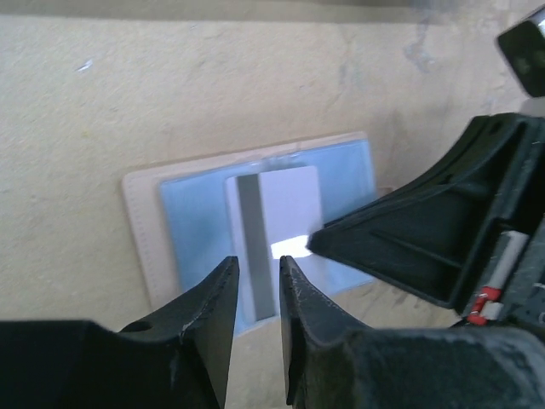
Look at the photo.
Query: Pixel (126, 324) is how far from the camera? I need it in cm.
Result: I'd say 16 cm.
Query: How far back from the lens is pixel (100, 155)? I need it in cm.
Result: About 15 cm.
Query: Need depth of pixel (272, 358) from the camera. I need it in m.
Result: I'd estimate 0.21 m.
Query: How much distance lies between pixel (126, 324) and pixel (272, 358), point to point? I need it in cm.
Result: Roughly 9 cm.
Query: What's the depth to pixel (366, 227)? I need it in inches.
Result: I'd say 7 in.
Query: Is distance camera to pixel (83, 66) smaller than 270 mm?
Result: Yes.
